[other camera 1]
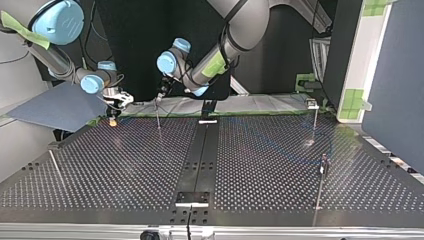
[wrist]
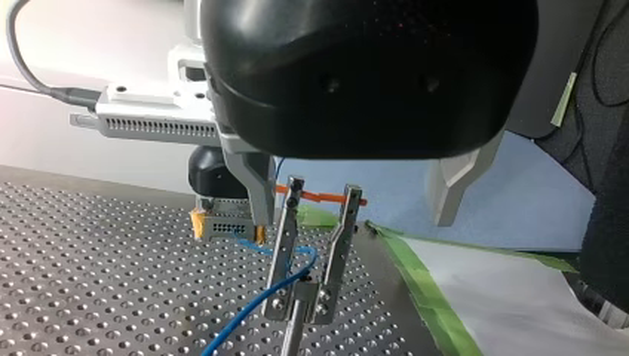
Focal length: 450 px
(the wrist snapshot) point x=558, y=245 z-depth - 77.5 cm
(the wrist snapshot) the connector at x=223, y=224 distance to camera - 37.8 cm
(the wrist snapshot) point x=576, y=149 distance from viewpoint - 101.3 cm
